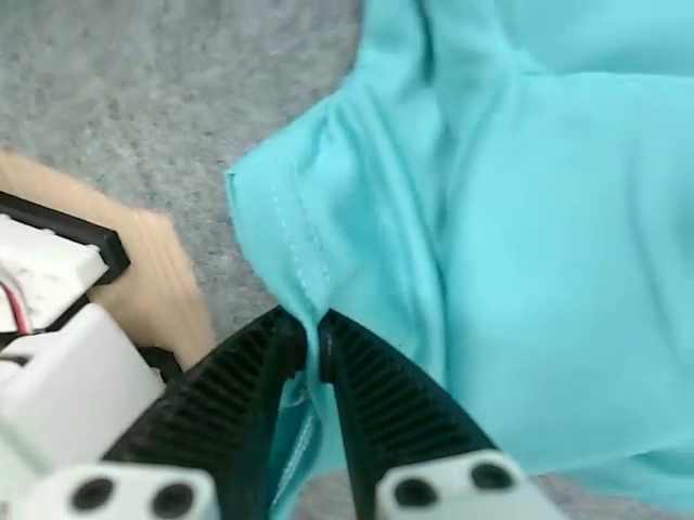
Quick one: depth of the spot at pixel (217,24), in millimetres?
125

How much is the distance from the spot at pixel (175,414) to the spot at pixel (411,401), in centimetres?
4.4

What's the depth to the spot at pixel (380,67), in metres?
0.122

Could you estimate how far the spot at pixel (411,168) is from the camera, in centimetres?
13.5

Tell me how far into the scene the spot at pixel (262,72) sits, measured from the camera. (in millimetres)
131

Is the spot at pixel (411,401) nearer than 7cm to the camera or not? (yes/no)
No.

